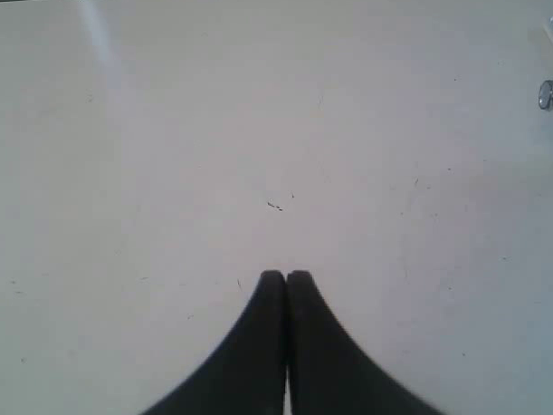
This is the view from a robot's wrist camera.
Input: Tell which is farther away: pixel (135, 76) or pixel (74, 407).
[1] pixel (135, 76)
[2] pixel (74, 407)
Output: 1
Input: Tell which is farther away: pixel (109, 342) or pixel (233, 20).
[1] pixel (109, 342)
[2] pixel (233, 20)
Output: 2
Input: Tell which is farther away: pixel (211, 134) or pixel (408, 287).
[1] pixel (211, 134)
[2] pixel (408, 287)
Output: 1
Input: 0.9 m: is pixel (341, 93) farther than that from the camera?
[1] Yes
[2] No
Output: 2
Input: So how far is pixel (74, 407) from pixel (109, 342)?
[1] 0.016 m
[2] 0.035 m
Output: 2
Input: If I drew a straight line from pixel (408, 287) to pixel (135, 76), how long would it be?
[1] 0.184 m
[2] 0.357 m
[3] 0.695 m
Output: 2
